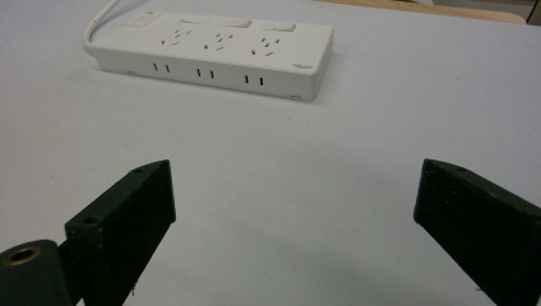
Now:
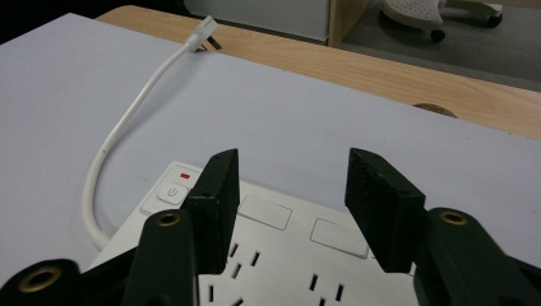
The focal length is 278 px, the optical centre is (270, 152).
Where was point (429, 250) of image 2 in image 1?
on the gripper
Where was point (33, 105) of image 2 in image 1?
[36, 12]
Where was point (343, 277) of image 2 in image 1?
[233, 32]
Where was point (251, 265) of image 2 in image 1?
[186, 34]
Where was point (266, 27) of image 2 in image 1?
hidden
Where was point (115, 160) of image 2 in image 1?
[103, 29]
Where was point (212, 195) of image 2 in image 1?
on the gripper
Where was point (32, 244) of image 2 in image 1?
[50, 60]
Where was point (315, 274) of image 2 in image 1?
[219, 33]
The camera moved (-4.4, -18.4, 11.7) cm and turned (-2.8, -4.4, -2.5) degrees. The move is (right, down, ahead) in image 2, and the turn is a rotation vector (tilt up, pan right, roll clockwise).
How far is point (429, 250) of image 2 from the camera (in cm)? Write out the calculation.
In image 1: it moves with the camera, so can't triangulate
Estimated depth: about 6.5 cm
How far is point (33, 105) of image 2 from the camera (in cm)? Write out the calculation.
In image 1: (36, 12)
Lens distortion: small
Without the rotation = (36, 12) rotated by (2.8, 4.4, 2.5) degrees = (71, -6)
Shift in y = -6 - 105 = -111 px
Pixels from centre = -6 - 152 = -158 px
Depth = (focal length * move down - pixels from centre * move ahead) / shift = (278 * (-18.4) - (-158) * 11.7) / (-111) = (-5115.2 - (-1848.6)) / (-111) = -3266.6 / (-111) = 29.4 cm
